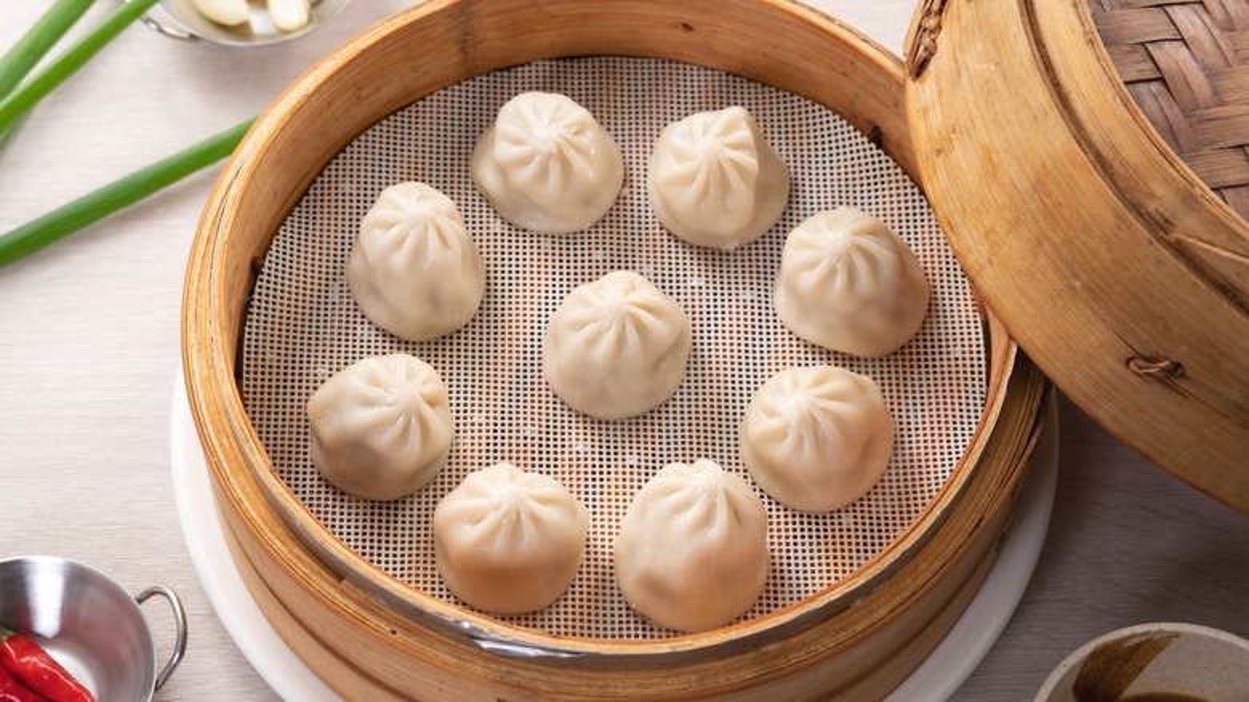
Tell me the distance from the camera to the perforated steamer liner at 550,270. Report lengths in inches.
25.2 inches.
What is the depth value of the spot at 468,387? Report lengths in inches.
24.4 inches.
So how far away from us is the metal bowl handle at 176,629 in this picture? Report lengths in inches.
24.4 inches.
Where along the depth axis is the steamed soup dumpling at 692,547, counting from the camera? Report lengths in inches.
22.5 inches.
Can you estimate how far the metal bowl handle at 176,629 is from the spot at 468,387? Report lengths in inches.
4.5 inches.
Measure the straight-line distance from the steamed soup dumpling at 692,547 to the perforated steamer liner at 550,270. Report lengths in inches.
4.5 inches.
